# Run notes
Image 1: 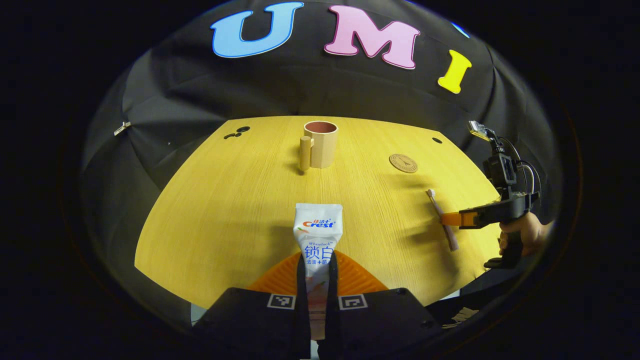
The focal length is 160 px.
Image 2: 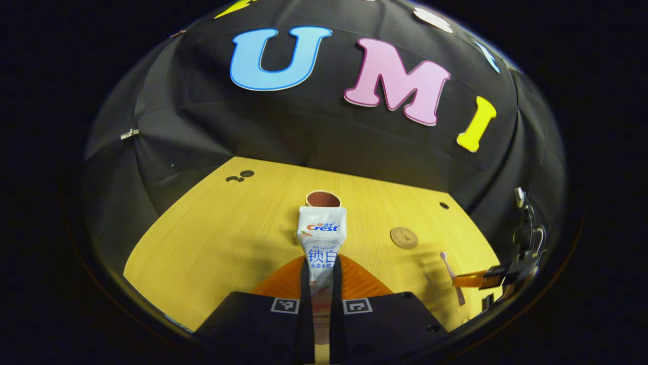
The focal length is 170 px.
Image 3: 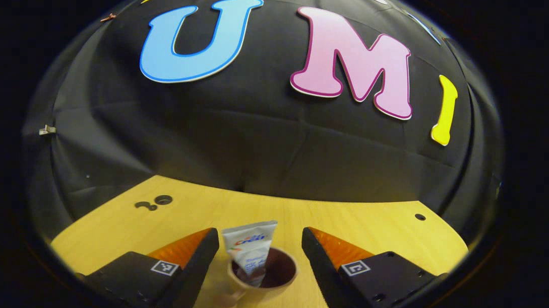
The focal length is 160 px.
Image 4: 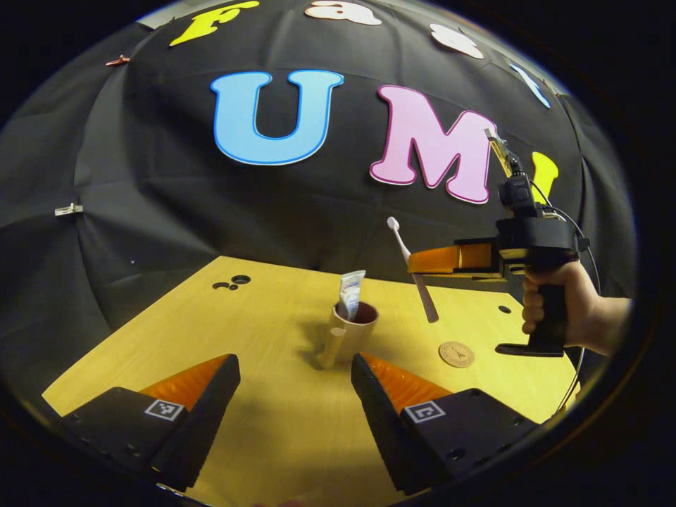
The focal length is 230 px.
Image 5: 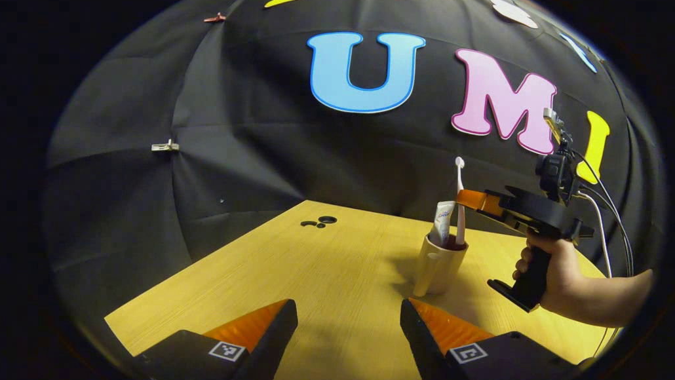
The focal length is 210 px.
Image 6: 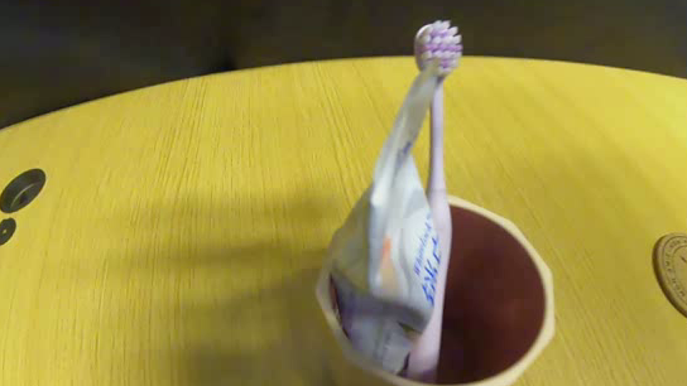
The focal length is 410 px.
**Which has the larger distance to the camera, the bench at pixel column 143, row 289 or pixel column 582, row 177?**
It would be pixel column 582, row 177.

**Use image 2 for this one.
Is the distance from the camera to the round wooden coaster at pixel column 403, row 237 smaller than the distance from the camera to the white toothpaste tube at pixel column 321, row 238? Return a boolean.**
False

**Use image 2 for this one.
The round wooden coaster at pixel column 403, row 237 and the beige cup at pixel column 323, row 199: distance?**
They're about 0.247 metres apart.

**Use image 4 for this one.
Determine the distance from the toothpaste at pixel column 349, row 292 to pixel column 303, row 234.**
About 0.302 metres.

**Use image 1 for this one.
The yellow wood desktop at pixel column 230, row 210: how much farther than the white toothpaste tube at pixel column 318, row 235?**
by 0.146 metres

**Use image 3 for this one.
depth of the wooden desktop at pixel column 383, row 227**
Close to 0.312 metres.

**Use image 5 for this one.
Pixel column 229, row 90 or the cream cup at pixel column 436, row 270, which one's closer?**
Closer: the cream cup at pixel column 436, row 270

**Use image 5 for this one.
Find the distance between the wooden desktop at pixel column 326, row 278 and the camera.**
Looks like 0.320 metres.

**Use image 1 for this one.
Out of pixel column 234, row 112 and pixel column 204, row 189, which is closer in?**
Looks like pixel column 204, row 189.

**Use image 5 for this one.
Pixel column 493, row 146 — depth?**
Depth: 0.445 metres.

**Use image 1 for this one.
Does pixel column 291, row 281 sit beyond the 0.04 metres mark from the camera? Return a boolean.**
True

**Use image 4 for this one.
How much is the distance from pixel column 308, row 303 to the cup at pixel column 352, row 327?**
Around 0.209 metres, point to point.

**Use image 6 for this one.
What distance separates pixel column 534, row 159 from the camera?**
Roughly 0.302 metres.

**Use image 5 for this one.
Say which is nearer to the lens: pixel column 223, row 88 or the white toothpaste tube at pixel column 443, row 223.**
Closer: the white toothpaste tube at pixel column 443, row 223

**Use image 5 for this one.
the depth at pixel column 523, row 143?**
The camera is 0.402 metres from pixel column 523, row 143.

